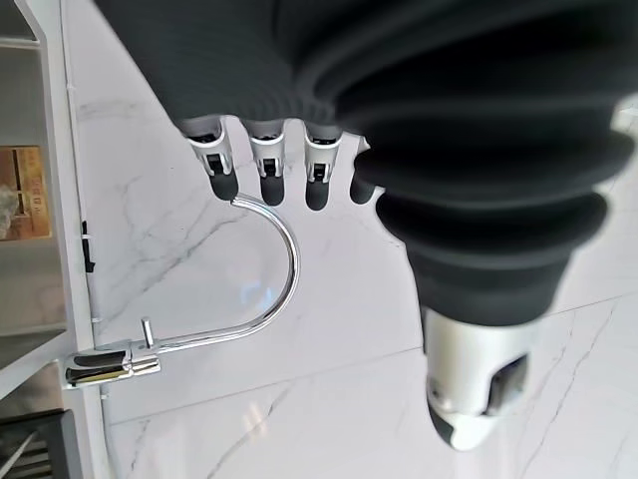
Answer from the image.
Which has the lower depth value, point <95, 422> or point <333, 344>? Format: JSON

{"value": "point <95, 422>"}

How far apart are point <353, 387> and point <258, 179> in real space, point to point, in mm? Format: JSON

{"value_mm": 454}

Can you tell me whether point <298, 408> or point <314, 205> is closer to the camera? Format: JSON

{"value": "point <314, 205>"}

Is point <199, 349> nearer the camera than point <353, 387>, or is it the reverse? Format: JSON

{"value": "point <199, 349>"}

